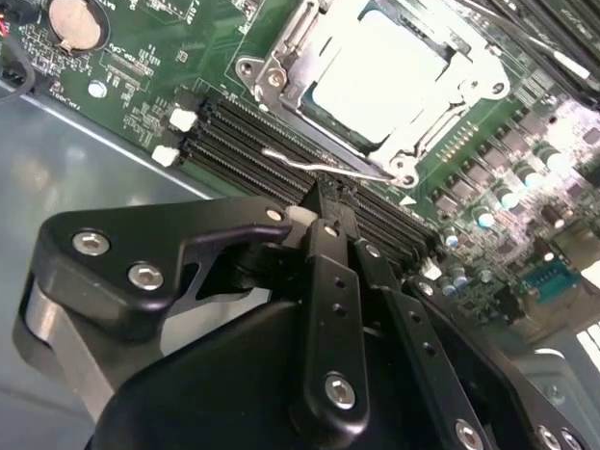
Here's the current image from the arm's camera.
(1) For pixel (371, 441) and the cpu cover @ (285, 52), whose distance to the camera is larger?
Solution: the cpu cover @ (285, 52)
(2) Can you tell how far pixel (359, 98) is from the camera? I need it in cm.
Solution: 16.2 cm
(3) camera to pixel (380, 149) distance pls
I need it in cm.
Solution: 17.6 cm
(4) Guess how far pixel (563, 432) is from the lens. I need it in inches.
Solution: 3.2 in
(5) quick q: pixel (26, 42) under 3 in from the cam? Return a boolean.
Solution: false
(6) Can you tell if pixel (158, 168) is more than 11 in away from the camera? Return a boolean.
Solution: false
